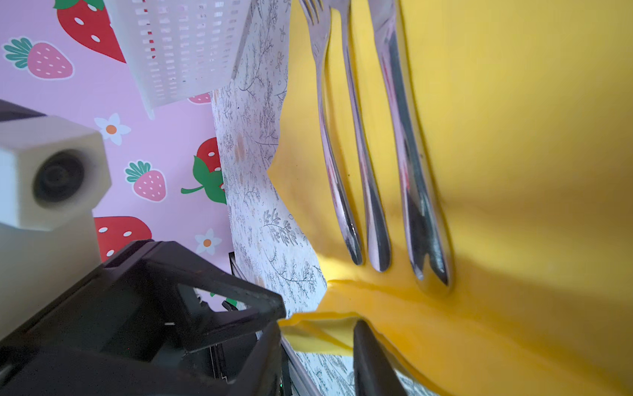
From this vantage point, how far off is the spot at [74, 64]? Use millimeters. Roughly is fine. Answer: 511
Which lies at the greater depth: the spot at [242, 334] or the spot at [492, 204]? Answer: spot at [242, 334]
Depth reading at the spot at [476, 205]? Use millimeters. Roughly is fine. Answer: 76
